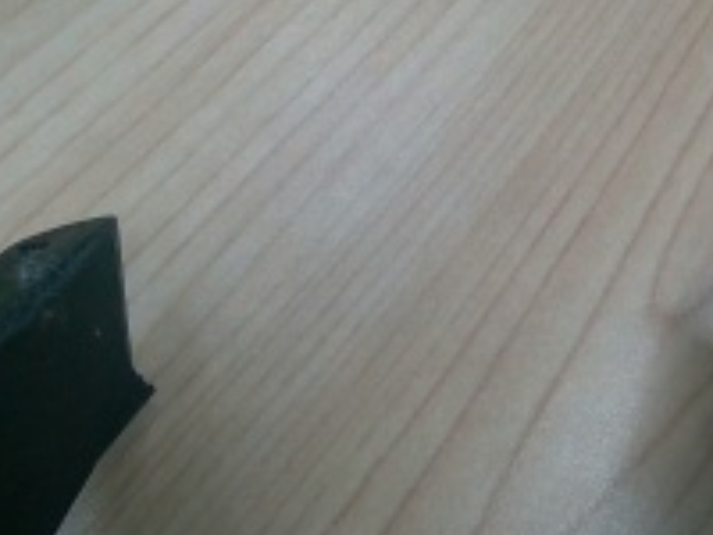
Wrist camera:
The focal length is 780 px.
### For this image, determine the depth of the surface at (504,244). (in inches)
4.2 inches

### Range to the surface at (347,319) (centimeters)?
10.3 centimeters

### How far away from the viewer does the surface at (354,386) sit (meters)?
0.100 meters

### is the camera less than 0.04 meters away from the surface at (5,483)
nope

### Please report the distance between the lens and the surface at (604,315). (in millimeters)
103 millimeters

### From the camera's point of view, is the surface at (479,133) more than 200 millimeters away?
nope

